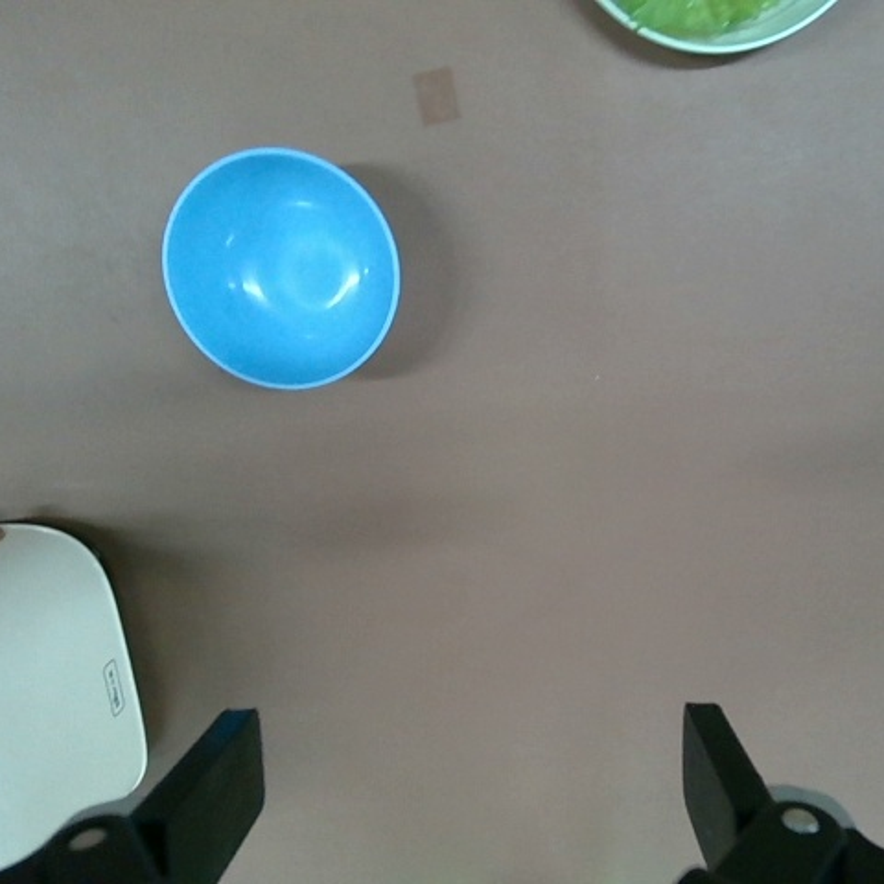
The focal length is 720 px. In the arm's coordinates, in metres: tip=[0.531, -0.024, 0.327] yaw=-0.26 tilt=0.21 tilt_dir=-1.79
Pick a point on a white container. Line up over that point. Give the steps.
White container: at (24, 686)
Spot straight below the gripper: (500, 394)
Offset right in the image: about -0.284 m
Offset up in the image: about -0.143 m
Image right, in the arm's axes = (cos(yaw), sin(yaw)) = (cos(-0.26), sin(-0.26)) = (0.966, -0.257)
Image up, in the arm's axes = (-sin(yaw), cos(yaw)) = (0.257, 0.966)
Move = offset right * image right + offset up * image up = -0.284 * (0.966, -0.257) + (-0.143) * (0.257, 0.966) = (-0.311, -0.065) m
New position = tip + move = (0.531, -0.024) + (-0.311, -0.065) = (0.220, -0.089) m
Length of the move = sqrt((-0.311)^2 + (-0.065)^2) = 0.318 m
Already lined up (within 0.02 m)? 0.318 >= 0.02, so no
